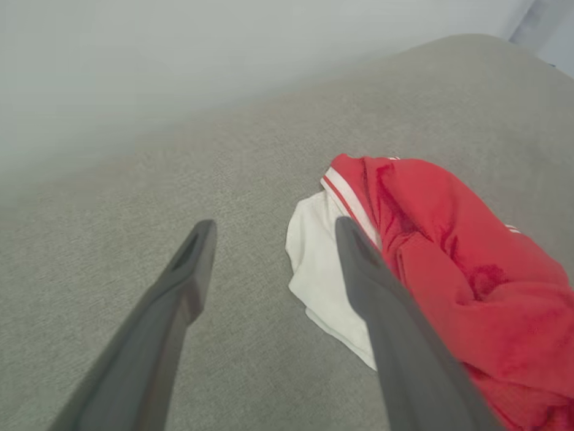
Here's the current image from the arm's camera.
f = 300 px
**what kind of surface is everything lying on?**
A plain grey, fabric-like surface

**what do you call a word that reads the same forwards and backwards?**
A palindrome

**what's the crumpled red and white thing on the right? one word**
Clothing

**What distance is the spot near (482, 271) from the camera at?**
195 millimeters.

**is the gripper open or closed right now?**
The gripper is open, with a clear gap between its two fingers.

